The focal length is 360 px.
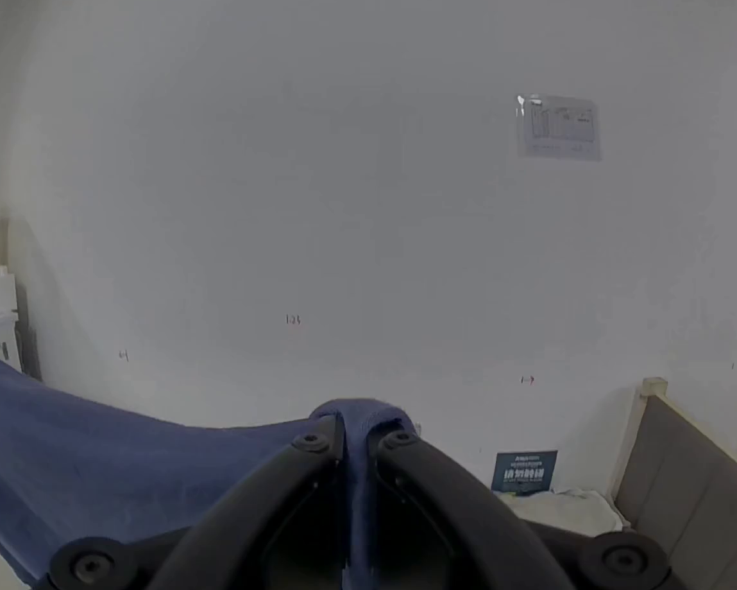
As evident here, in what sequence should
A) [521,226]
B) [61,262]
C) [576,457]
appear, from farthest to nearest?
1. [61,262]
2. [576,457]
3. [521,226]

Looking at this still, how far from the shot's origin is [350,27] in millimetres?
796

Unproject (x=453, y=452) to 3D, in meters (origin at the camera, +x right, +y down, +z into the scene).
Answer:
(0.230, 0.431, 0.927)

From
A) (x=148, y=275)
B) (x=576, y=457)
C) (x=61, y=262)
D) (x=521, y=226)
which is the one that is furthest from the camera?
(x=61, y=262)

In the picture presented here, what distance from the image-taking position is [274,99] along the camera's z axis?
0.86 metres

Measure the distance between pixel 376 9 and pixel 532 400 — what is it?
112.0cm

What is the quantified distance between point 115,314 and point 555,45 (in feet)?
5.16

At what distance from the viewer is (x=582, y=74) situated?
0.73 m

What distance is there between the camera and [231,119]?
0.88 metres

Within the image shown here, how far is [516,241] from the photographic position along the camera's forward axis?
82.5 centimetres

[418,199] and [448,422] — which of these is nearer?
[418,199]

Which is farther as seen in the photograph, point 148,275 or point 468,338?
point 148,275

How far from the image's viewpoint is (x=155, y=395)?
1.06 m

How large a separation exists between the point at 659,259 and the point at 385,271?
742mm

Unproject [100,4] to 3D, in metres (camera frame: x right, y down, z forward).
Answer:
(-1.124, -1.173, 0.894)

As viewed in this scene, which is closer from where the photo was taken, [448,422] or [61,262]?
[448,422]

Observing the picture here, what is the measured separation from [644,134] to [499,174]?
0.45 m

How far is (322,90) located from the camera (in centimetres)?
83.6

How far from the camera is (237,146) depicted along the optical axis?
89.3 centimetres

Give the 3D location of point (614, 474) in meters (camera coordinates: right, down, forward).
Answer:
(0.713, 0.541, 0.836)

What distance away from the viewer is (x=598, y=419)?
2.796 ft

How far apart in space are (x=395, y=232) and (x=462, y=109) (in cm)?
34.9

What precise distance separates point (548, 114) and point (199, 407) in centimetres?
129.1
